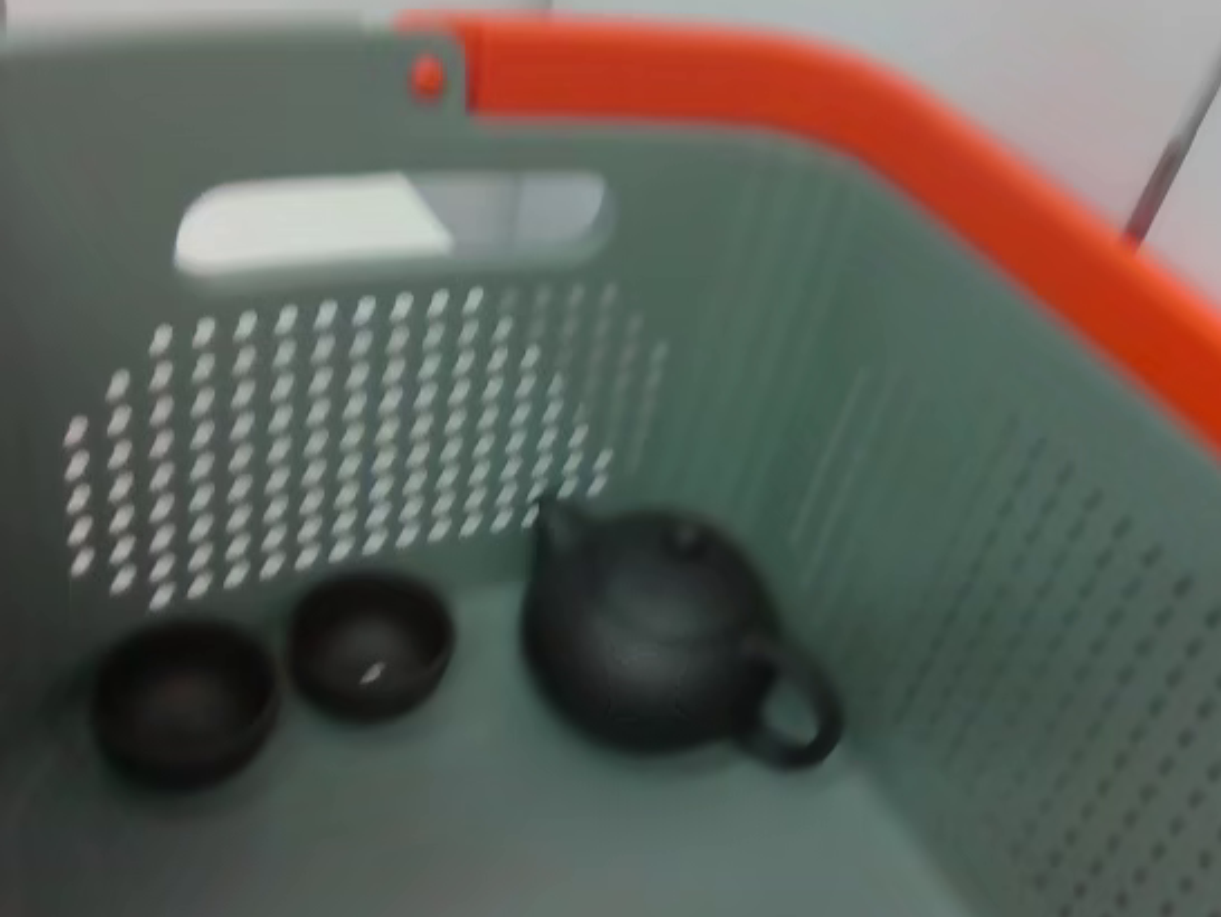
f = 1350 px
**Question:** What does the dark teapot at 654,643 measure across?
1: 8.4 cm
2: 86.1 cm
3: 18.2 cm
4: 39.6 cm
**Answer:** 1

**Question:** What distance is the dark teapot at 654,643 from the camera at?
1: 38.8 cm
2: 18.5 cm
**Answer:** 1

